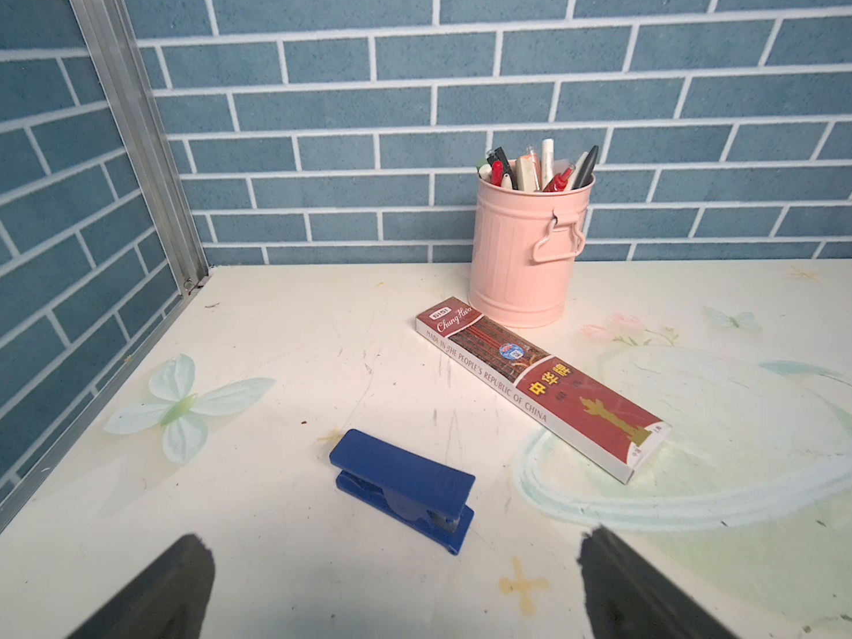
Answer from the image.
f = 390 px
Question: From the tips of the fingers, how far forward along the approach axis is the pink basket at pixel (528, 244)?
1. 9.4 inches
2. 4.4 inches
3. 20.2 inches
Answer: 1

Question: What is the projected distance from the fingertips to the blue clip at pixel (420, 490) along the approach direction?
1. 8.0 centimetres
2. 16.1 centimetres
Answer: 1

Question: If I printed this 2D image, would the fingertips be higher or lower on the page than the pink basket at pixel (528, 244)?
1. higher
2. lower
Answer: 2

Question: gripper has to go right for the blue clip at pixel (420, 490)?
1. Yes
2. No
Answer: 1

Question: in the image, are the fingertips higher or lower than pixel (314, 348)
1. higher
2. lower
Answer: 2

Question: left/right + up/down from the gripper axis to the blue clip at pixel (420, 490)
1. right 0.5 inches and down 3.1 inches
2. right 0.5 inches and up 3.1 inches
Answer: 1

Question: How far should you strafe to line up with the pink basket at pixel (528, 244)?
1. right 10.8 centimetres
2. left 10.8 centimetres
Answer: 1

